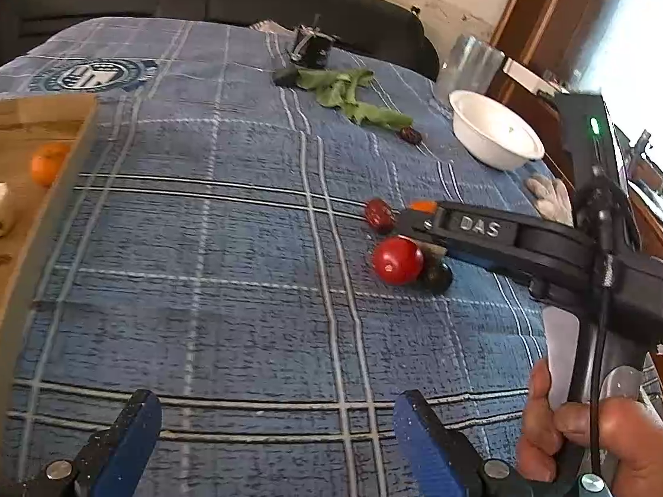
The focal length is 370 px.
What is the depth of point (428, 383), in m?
0.184
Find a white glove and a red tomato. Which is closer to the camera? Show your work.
White glove: pixel (553, 206), depth ≈ 34.5 cm
Red tomato: pixel (396, 259), depth ≈ 20.7 cm
Compare the depths: 20.7 < 34.5
Answer: red tomato
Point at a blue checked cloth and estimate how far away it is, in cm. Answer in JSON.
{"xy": [208, 275], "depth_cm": 19.5}
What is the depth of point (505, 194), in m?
0.360
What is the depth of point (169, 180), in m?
0.236
